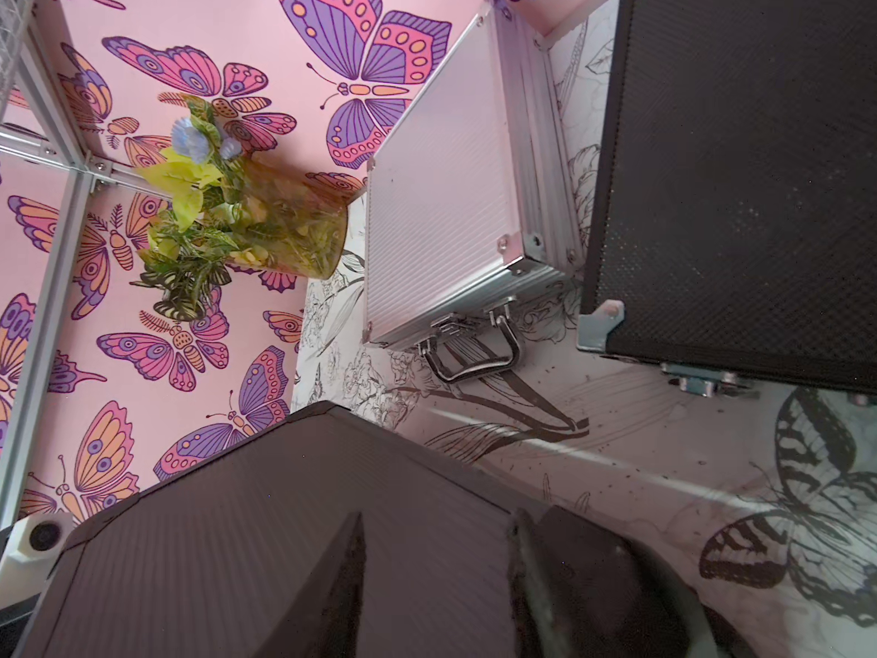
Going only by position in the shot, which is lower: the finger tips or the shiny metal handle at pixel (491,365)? the finger tips
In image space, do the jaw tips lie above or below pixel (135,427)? below
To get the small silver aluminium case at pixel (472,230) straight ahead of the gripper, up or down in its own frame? up
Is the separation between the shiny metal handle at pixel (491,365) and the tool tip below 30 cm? yes
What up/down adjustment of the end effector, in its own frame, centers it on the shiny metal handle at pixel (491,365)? 7.6 cm down
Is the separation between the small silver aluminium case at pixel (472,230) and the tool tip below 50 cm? yes
